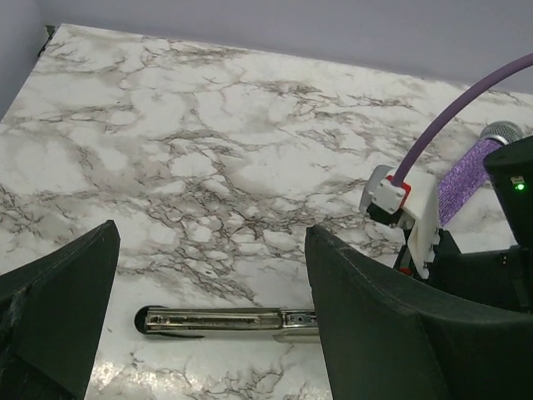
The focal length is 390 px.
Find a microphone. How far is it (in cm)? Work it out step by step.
Pixel: (468, 175)
Edge pixels: (459, 159), (485, 180)
Apparent size = √((485 - 459)² + (180 - 159)²) = 33 px
Actual size ≈ 4.1 cm
Distance = focal length · actual size / apparent size = 390 · 4.1 / 33 = 48.5 cm
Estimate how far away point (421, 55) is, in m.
0.621
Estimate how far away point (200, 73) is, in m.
0.601
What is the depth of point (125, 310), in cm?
39.4
